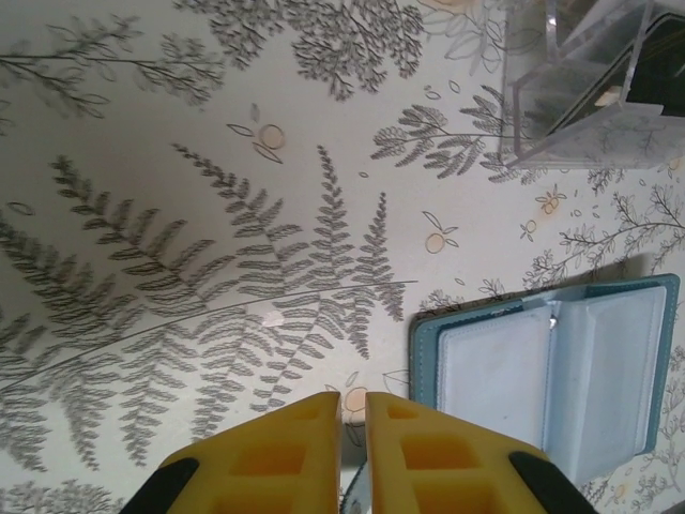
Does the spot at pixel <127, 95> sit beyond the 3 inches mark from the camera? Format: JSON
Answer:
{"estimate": true}
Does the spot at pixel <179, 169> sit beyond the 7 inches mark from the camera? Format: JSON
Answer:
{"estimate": false}
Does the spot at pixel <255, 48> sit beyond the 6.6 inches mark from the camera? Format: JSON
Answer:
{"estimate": false}
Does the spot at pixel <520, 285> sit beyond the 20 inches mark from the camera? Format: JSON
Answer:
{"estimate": false}
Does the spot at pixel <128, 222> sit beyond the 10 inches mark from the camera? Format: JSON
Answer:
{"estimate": false}
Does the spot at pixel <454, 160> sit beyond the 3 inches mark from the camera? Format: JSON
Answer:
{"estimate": true}
